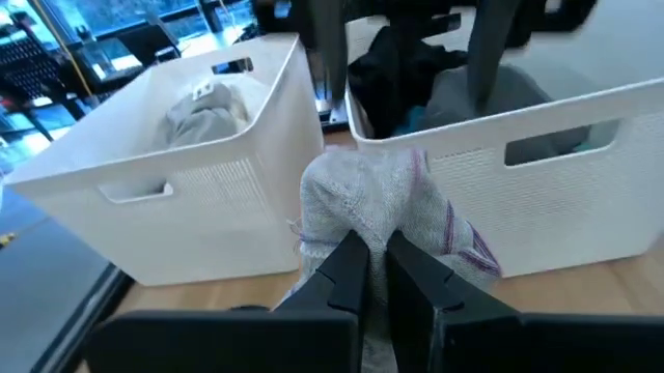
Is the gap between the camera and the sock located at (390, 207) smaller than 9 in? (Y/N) Y
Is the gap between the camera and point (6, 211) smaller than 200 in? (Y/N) Y
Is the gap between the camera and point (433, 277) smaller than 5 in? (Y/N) Y
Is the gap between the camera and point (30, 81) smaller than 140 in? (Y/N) Y
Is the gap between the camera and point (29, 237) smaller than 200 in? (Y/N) Y
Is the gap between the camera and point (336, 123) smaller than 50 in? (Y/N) Y
